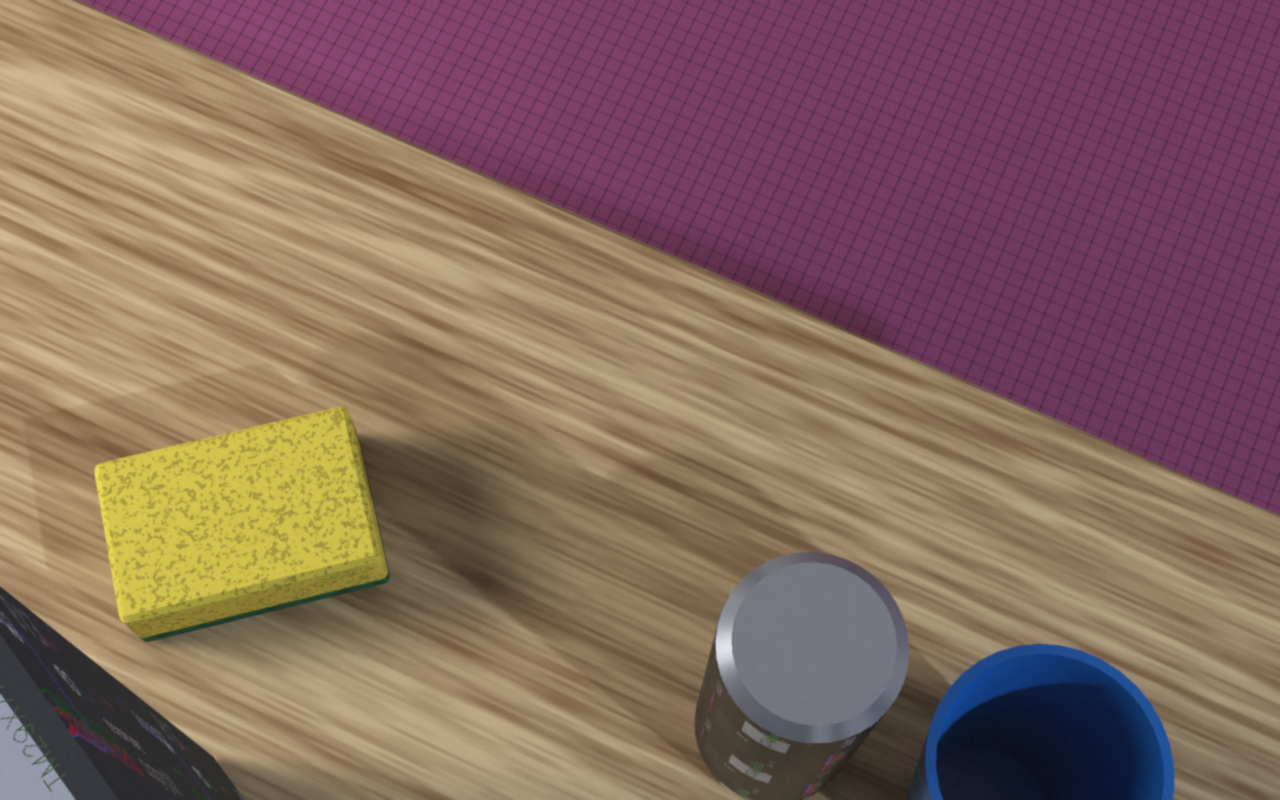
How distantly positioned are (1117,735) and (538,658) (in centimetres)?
19.6

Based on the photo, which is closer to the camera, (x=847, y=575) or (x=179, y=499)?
(x=847, y=575)

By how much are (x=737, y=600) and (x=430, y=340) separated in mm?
210

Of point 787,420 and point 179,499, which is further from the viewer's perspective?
point 787,420

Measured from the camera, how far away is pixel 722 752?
577mm

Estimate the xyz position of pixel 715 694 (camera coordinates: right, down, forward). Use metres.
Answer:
(0.021, 0.084, 0.533)

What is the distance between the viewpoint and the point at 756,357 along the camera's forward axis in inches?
26.72

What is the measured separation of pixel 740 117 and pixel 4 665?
51.18 inches

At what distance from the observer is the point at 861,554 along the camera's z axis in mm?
655

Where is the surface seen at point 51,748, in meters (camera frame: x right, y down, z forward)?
(-0.110, 0.065, 0.350)

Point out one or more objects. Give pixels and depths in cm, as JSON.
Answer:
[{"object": "can", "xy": [798, 675], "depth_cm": 50.4}]

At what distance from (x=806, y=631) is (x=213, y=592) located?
0.697 feet

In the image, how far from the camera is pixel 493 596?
64.7 cm

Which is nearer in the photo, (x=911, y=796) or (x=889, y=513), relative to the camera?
(x=911, y=796)

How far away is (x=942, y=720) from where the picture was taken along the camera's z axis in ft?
1.738

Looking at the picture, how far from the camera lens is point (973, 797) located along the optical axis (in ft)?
2.044

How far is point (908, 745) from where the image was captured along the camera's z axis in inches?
24.90

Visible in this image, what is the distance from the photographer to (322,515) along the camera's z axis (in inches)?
24.51
